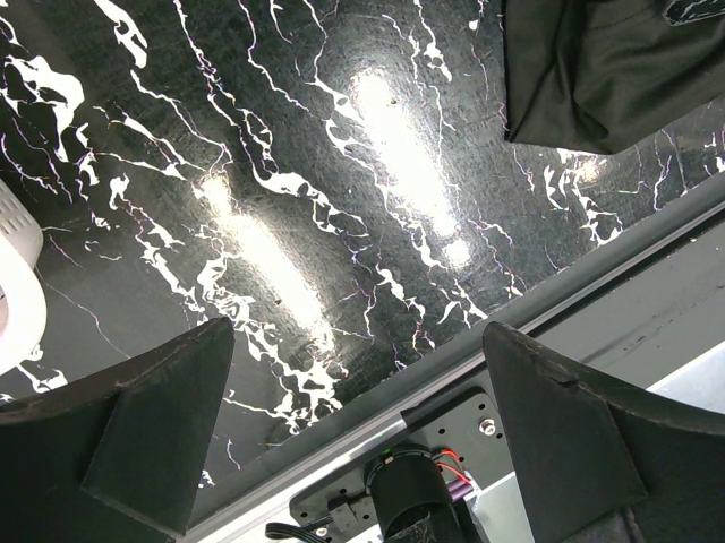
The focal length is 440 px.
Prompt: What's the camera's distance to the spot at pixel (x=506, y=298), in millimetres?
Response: 356

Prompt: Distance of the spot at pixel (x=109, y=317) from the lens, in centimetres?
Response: 30.1

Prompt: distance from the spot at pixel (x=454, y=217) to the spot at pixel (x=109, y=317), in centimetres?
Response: 25.3

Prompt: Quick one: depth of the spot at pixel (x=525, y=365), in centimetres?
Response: 11.6

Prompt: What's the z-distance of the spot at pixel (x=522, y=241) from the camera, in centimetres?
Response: 34.1

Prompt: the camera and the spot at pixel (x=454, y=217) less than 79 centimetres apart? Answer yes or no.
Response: Yes

